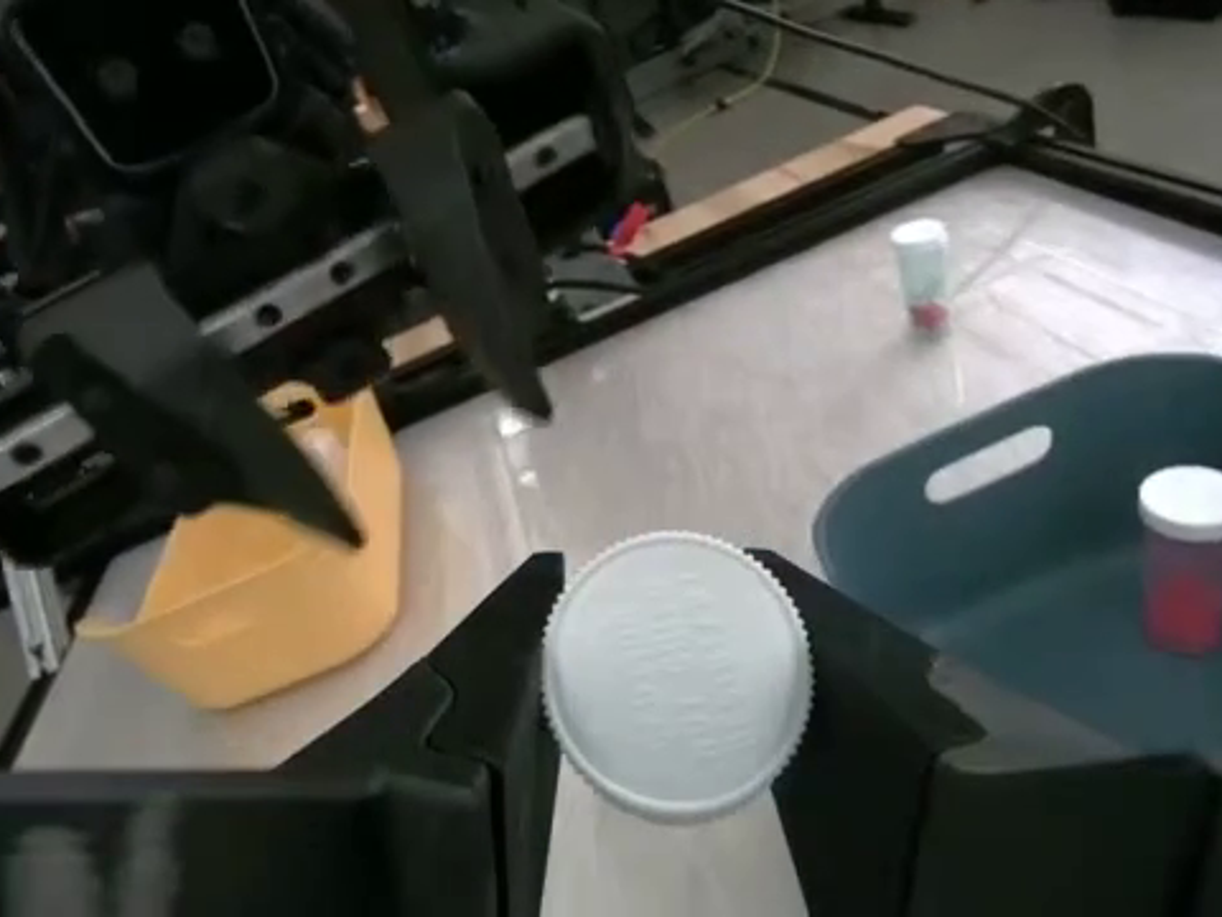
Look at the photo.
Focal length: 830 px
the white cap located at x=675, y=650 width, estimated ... 0.9 in
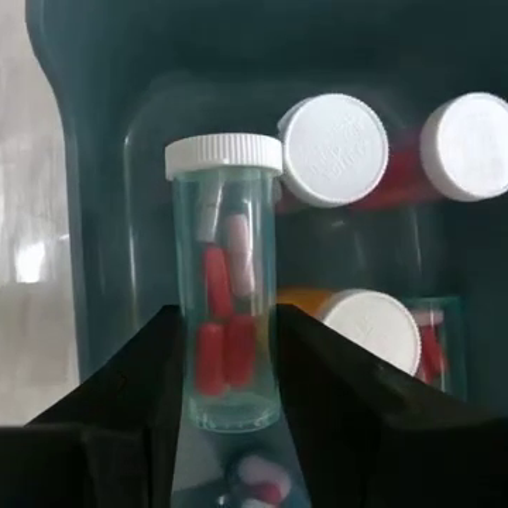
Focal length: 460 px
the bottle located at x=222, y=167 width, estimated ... 0.8 in
